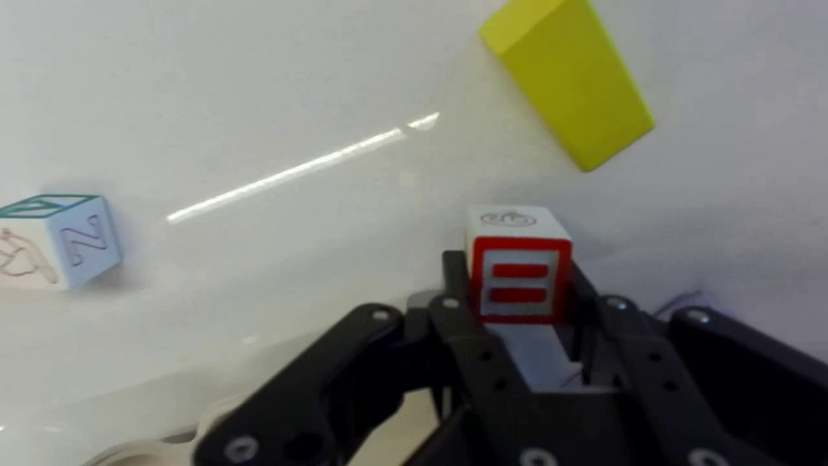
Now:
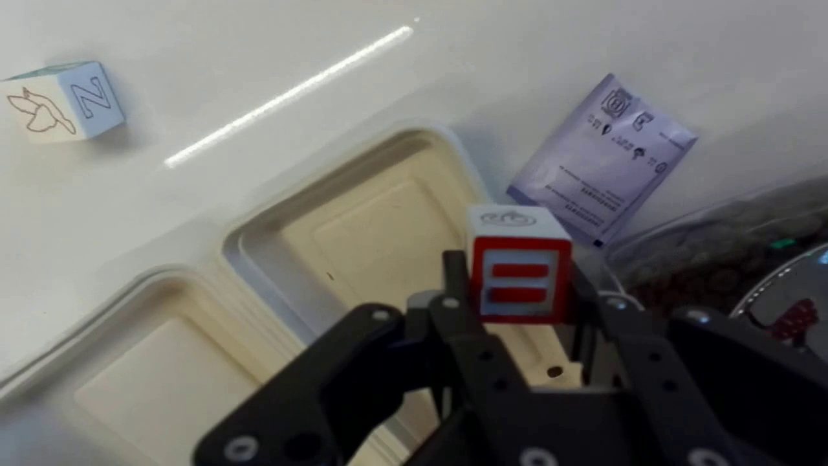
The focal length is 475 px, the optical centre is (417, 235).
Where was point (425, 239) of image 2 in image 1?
hidden
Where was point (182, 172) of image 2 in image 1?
[177, 321]
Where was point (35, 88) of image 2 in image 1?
[18, 230]
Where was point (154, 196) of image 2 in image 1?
[138, 342]
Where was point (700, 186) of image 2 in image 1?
hidden
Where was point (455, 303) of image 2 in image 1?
on the gripper
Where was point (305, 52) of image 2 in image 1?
[342, 216]
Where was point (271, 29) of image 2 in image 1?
[308, 188]
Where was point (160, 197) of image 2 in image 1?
[145, 344]
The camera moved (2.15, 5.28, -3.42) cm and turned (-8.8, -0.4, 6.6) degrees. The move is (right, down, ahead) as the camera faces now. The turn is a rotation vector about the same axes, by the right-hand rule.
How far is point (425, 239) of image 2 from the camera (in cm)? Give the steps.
Match in image 1: hidden, so can't triangulate
Estimated depth ≈ 27.2 cm
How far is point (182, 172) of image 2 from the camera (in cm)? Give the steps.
Match in image 1: (177, 321)
Lens distortion: small
Corrected for the turn = (177, 321) rotated by (8.8, 0.4, -6.6) degrees = (193, 273)
Parallax in y = 273 - 172 = 101 px
Pixels from centre = 273 - 235 = 38 px
Depth = (focal length · move down - pixels from centre · move ahead) / parallax = (475 · 5.28 - 38 · (-3.42)) / 101 = (2508 - (-129.96)) / 101 = 2637.96 / 101 = 26.1 cm
